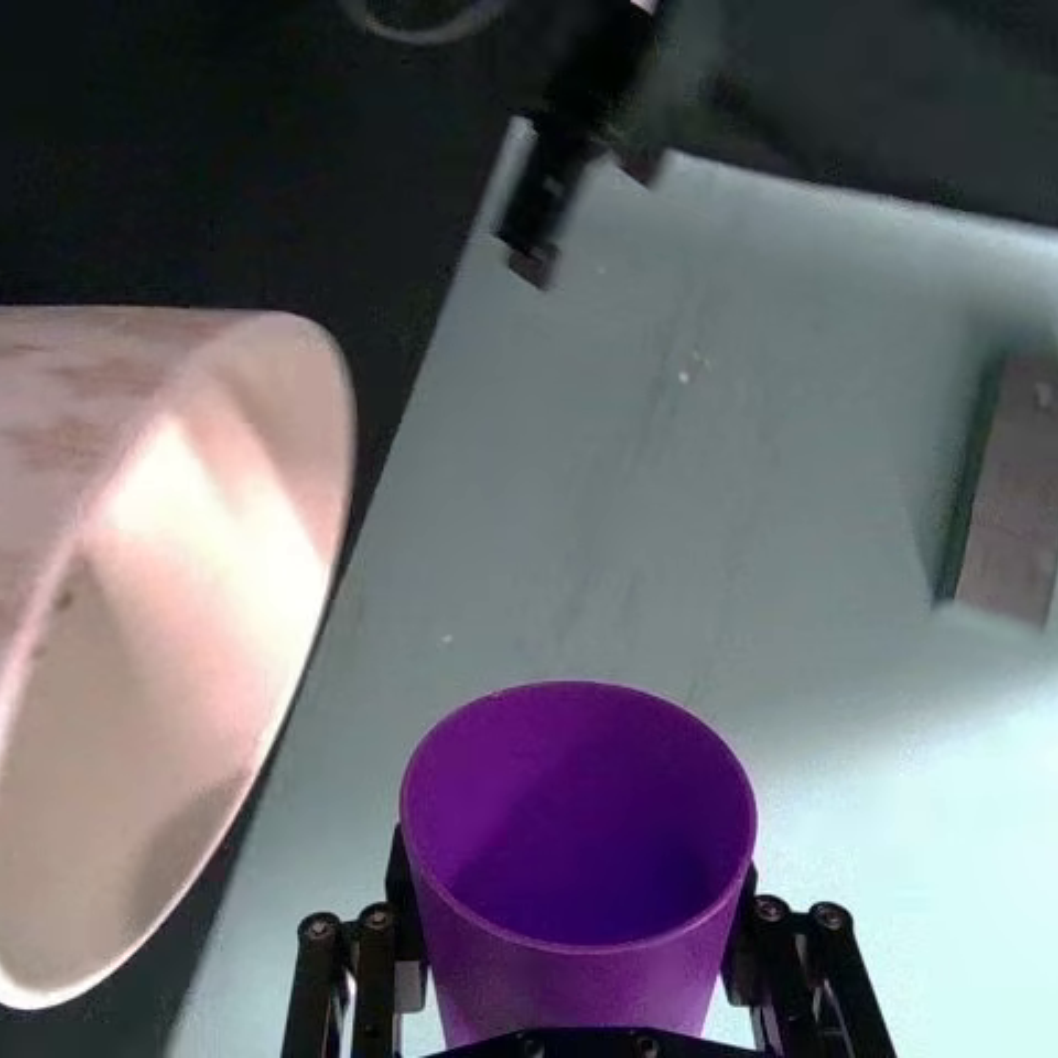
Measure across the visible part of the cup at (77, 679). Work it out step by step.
Actual span: about 12.2 cm
Endpoints: (77, 309), (77, 995)
Apparent span = 995 - 309 = 686 px
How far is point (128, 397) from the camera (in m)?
0.123
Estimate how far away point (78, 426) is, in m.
0.120
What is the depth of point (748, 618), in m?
0.832
